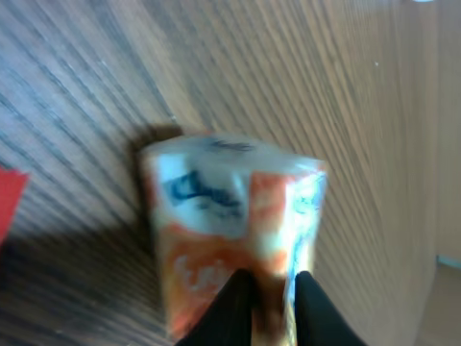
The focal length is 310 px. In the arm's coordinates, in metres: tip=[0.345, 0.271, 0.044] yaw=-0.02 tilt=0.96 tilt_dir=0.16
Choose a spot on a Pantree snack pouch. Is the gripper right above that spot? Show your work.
Pantree snack pouch: at (235, 190)
Spot straight below the gripper: (275, 286)
Error right in the picture ≈ -0.006 m
Error up in the picture ≈ 0.030 m
Picture right, in the arm's axes = (cos(yaw), sin(yaw)) = (cos(-0.02), sin(-0.02)) = (1.000, -0.020)
Picture up, in the arm's axes = (-sin(yaw), cos(yaw)) = (0.020, 1.000)
Move = error right · picture right + error up · picture up = -0.006 · (1.000, -0.020) + 0.030 · (0.020, 1.000) = (-0.005, 0.030) m
New position = tip + move = (0.345, 0.271) + (-0.005, 0.030) = (0.340, 0.301) m
Length of the move = √((-0.005)² + 0.030²) = 0.030 m
Lined up (within 0.02 m)? 0.030 ≥ 0.02, so no
